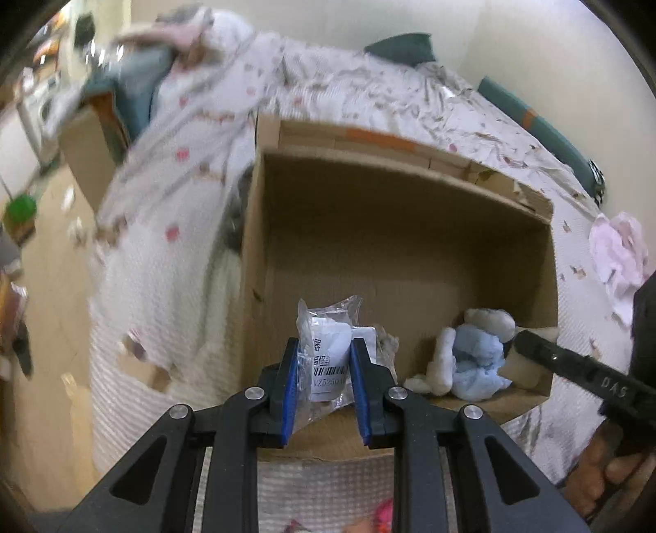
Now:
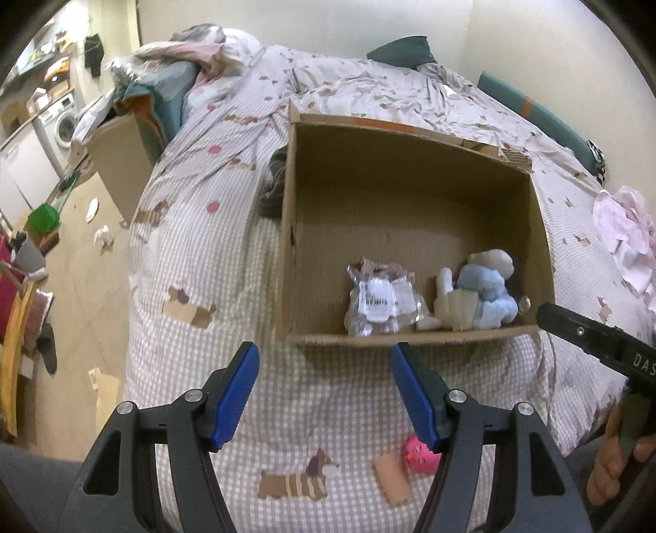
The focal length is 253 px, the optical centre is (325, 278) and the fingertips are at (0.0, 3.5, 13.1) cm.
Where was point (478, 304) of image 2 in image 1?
[471, 372]
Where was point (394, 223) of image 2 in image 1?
[385, 273]
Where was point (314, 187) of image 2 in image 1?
[289, 222]
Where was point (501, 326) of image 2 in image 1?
[492, 397]
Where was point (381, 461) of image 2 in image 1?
[354, 527]
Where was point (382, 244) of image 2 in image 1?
[370, 299]
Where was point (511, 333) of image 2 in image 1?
[505, 408]
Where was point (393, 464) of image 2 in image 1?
[366, 529]
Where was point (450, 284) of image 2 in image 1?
[450, 348]
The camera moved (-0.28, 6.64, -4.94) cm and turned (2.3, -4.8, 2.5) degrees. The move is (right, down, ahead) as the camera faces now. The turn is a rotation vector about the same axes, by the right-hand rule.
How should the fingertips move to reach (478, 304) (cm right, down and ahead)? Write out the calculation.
In image 1: (471, 372)
Lens distortion: too large to triangulate
Estimated depth ≈ 23.7 cm
Right of the camera ≈ 16.6 cm
Down from the camera ≈ 2.8 cm
Offset = (right, down, depth) − fingertips = (16.6, 2.8, 23.7) − (0.0, 3.5, 13.1) = (16.6, -0.7, 10.6) cm
Between the fingers? no
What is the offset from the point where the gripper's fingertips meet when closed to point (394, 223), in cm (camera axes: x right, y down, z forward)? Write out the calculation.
In image 1: (385, 273)
Lens distortion: small
Corrected for the turn = (385, 273) rotated by (-2.3, 4.8, -2.5) degrees = (408, 280)
Disparity in y = 280 − 223 = 57 px
Pixels from centre = 280 − 278 = 2 px
Depth = (focal length × move down − pixels from centre × move ahead) ÷ disparity = (253 × 6.64 − 2 × (-4.94)) ÷ 57 = (1679.92 − (-9.88)) ÷ 57 = 1689.8 ÷ 57 = 29.6 cm
Right of the camera ≈ 8.4 cm
Down from the camera ≈ -6.8 cm
Offset = (right, down, depth) − fingertips = (8.4, -6.8, 29.6) − (0.0, 3.5, 13.1) = (8.4, -10.3, 16.5) cm
Between the fingers? no
